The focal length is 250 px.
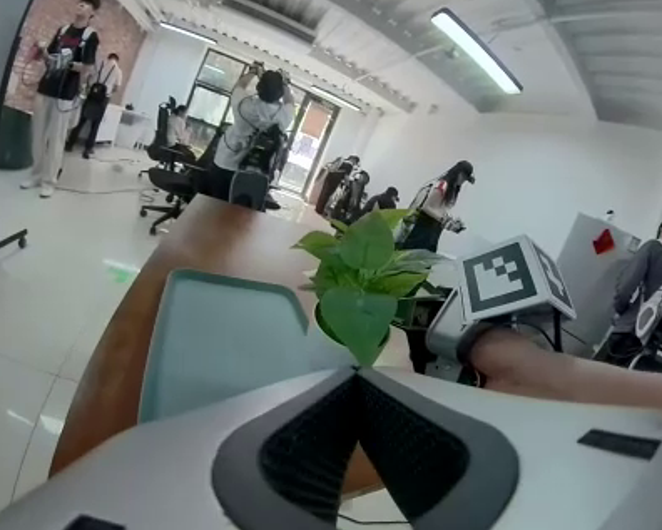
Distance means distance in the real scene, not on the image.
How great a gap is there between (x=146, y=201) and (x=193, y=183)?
0.888 m

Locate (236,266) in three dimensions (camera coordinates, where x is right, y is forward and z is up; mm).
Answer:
(-214, 562, -6)

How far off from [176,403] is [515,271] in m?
0.345

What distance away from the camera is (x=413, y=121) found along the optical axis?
4.457 meters

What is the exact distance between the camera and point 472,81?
265.8cm

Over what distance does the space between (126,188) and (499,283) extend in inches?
142.85

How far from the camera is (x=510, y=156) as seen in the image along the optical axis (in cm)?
266.3

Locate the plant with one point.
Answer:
[368, 265]

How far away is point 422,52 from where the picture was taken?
2.263 metres

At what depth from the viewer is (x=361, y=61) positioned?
3.513m

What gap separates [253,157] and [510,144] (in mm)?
3240

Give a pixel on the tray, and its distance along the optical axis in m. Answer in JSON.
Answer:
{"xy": [204, 340], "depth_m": 0.337}

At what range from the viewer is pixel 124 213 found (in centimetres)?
205.7

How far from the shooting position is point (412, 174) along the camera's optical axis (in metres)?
4.244

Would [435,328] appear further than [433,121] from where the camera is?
No

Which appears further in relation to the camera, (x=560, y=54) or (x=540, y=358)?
(x=560, y=54)

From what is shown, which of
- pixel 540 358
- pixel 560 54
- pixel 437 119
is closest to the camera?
pixel 540 358

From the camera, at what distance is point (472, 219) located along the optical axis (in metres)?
3.086

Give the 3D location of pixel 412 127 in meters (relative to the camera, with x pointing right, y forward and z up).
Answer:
(1.609, 4.468, 2.767)
